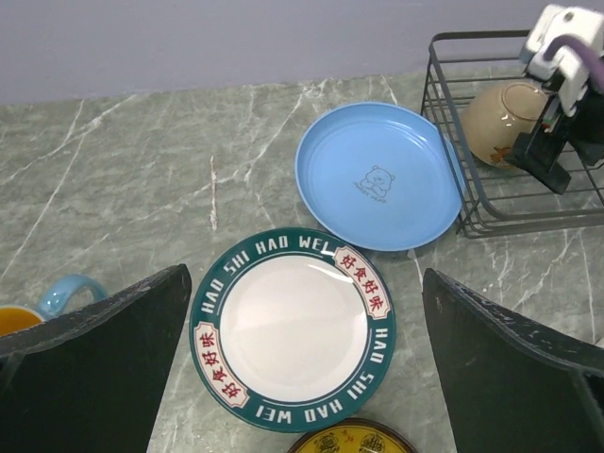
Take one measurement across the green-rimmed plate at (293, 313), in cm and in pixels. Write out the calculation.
Real size ≈ 19.8 cm
Edges: (190, 330), (394, 330)
Size in the image = 394 - 190 = 204 px
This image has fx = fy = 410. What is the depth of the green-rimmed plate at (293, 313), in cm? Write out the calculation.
Distance from the camera = focal length * real size / size in the image = 410 * 19.8 / 204 = 39.8 cm
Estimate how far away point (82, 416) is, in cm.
8.4
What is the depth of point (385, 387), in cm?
41.0
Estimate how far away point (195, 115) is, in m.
0.55
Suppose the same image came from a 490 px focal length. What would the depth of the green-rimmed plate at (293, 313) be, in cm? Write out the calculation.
Distance from the camera = focal length * real size / size in the image = 490 * 19.8 / 204 = 47.6 cm
